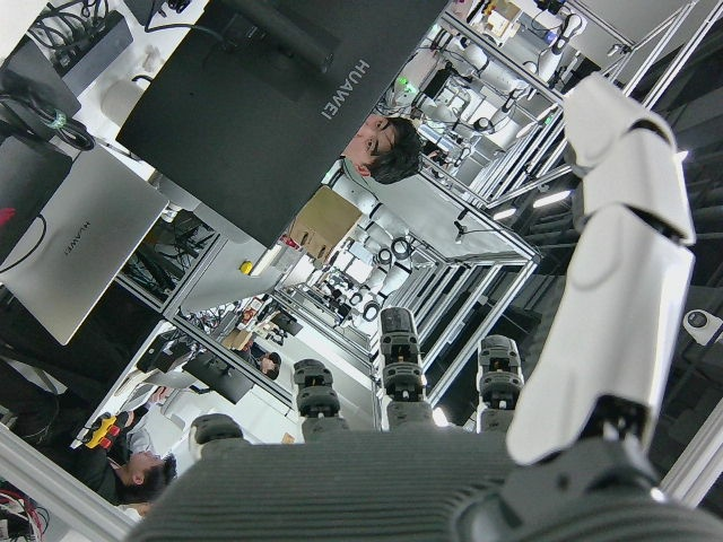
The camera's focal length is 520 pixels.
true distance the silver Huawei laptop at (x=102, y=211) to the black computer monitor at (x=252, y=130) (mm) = 335
